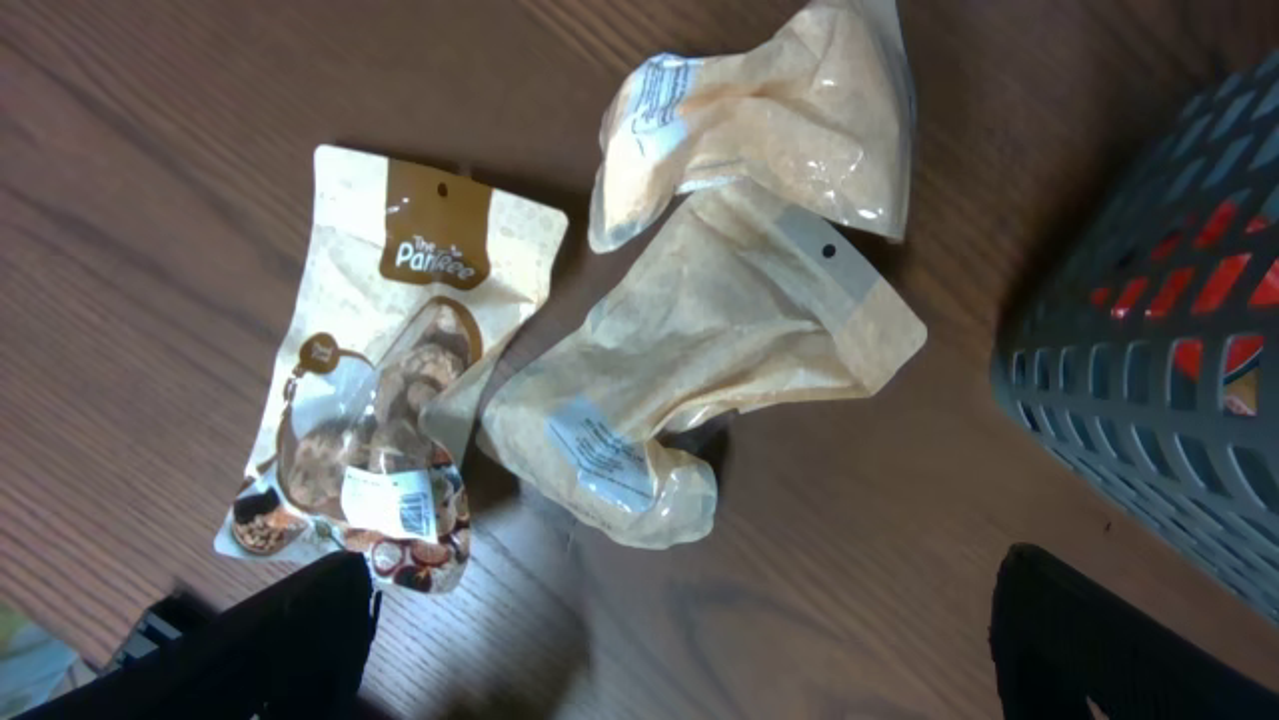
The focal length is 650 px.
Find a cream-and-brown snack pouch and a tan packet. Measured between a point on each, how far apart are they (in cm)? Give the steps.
Cream-and-brown snack pouch: at (752, 319), depth: about 33.6 cm
Tan packet: at (788, 117), depth: about 32.4 cm
Gap in the image plane: about 10.1 cm
Depth gap = 33.6 - 32.4 = 1.2 cm
Straight-line distance = sqrt(gap in the image plane^2 + depth gap^2) = sqrt(10.1^2 + 1.2^2) = 10.2 cm
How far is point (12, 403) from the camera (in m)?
0.367
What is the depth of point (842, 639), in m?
0.380
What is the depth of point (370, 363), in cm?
36.2
